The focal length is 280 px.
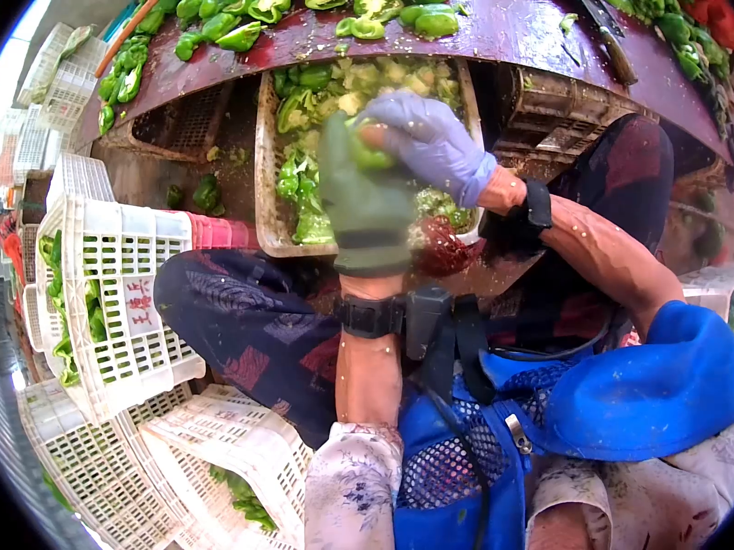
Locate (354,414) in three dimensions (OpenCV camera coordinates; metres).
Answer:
(-0.013, 0.133, 0.247)

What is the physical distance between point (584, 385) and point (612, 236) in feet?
0.478

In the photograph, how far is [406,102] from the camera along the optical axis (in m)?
0.196

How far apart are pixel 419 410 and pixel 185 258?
315mm

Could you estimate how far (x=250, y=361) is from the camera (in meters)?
0.283

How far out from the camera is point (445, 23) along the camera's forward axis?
0.819 ft

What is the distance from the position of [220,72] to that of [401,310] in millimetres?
495

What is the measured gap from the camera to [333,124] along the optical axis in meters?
0.214

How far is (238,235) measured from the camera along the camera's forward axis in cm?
65.8

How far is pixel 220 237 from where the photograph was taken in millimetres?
577

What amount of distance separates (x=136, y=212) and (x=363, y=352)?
1.511 ft

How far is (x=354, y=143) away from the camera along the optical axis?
0.706ft

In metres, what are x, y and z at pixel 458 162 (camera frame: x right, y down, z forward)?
(0.073, -0.090, 0.206)

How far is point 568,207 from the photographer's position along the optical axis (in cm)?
20.0

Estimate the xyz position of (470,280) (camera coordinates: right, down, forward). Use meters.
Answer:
(0.242, 0.014, 0.636)

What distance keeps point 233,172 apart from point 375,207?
0.733 meters

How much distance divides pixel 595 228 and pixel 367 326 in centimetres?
22.0

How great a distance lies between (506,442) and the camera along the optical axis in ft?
0.478
